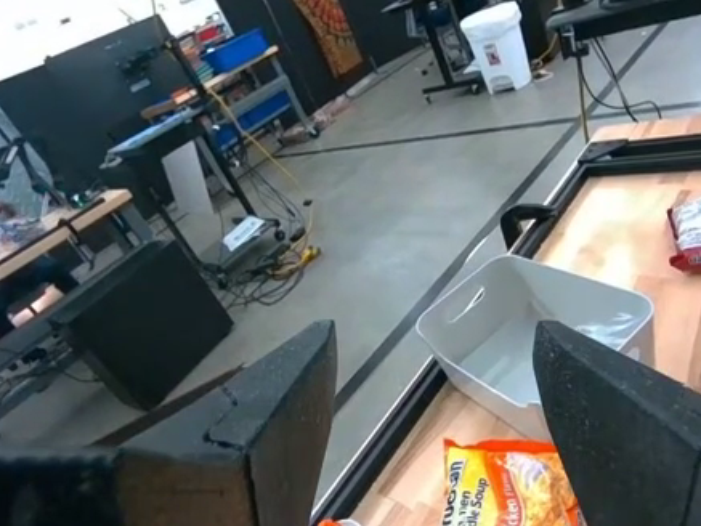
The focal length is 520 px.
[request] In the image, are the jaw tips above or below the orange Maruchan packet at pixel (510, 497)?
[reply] Above.
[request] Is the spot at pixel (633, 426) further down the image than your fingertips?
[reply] Yep.
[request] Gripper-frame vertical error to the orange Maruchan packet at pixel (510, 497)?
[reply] Down: 9.8 in.
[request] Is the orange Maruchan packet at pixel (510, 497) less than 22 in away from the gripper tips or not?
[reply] Yep.
